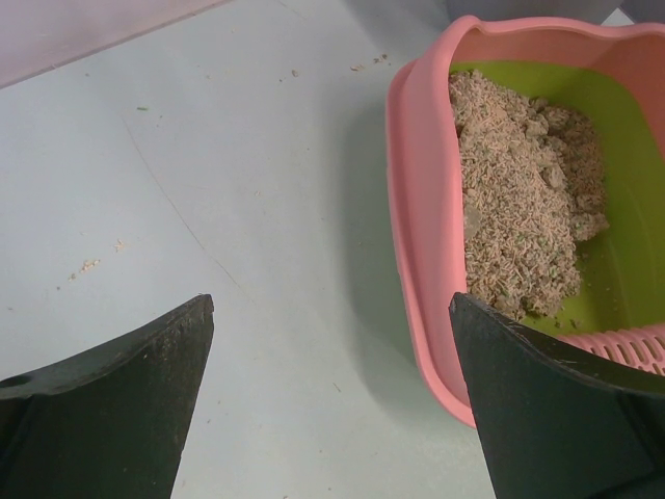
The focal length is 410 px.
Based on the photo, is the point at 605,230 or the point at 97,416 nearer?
the point at 97,416

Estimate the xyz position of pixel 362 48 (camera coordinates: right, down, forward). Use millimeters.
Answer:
(33, -257, 509)

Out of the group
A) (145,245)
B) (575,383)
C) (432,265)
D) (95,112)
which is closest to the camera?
(575,383)

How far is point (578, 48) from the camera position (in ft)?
1.260

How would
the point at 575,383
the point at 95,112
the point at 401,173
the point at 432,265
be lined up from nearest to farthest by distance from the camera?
the point at 575,383 → the point at 432,265 → the point at 401,173 → the point at 95,112

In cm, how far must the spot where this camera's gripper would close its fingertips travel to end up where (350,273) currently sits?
26.2

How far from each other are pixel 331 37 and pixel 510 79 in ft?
0.736

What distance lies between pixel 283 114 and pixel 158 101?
0.141m

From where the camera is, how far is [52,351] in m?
0.362

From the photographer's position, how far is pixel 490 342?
0.111m

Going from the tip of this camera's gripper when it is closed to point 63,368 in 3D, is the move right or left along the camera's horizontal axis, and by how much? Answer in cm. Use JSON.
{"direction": "left", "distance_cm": 5.5}

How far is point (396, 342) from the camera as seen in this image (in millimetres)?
394

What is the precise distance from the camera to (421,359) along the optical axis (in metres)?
0.309

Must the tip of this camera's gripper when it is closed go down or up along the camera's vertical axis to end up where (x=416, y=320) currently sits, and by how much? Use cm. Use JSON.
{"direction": "down", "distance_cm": 3.6}

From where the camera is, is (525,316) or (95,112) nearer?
(525,316)

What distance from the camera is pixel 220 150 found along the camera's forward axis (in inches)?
17.42

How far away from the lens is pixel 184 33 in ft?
1.608

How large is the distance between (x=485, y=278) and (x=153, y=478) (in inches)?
14.08

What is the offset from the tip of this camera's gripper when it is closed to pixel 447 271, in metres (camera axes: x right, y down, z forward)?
(0.083, -0.003, 0.149)

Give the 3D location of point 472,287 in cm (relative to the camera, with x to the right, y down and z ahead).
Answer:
(13.5, 3.5, 40.2)

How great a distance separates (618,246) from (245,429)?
426 millimetres

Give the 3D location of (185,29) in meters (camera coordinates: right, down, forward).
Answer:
(-0.184, -0.273, 0.492)

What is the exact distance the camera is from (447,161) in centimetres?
30.0

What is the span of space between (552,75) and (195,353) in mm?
461

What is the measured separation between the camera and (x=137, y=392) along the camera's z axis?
9.4 centimetres

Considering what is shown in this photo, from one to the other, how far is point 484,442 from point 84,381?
0.344ft

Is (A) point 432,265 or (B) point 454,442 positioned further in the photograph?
(B) point 454,442
